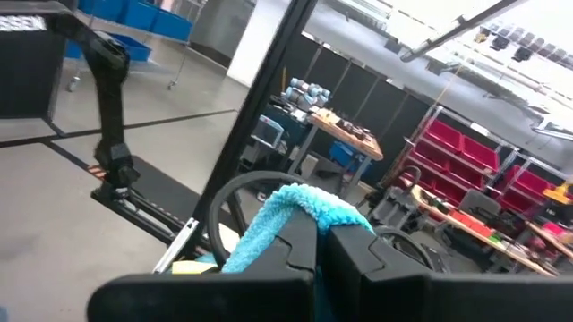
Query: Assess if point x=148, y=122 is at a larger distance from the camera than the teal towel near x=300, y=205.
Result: Yep.
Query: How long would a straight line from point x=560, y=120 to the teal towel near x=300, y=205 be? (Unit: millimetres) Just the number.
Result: 5187
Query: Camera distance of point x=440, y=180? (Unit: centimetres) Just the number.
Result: 387
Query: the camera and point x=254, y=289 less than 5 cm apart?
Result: Yep.
